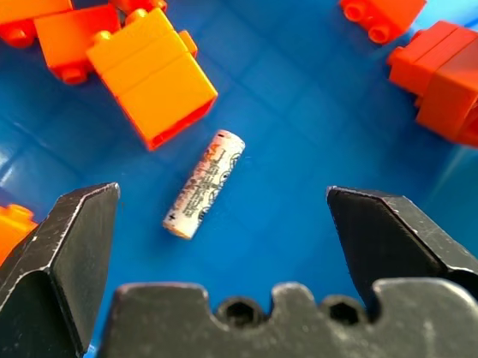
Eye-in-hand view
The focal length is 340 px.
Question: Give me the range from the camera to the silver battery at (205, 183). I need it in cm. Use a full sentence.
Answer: The silver battery at (205, 183) lies at roughly 14 cm from the camera.

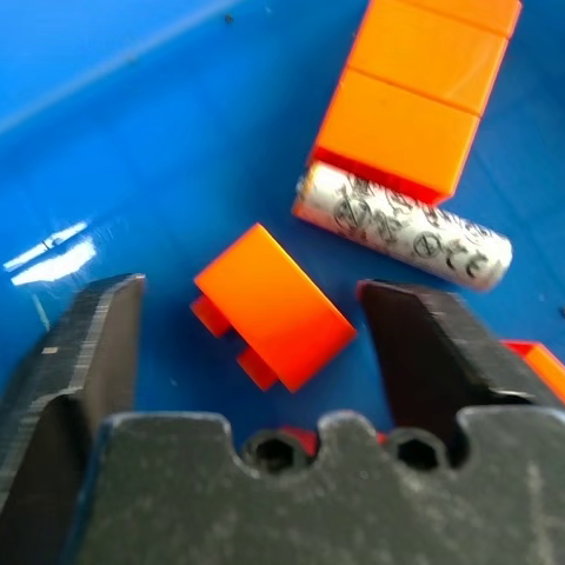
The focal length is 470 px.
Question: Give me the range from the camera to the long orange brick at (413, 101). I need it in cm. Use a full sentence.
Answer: The long orange brick at (413, 101) lies at roughly 10 cm from the camera.

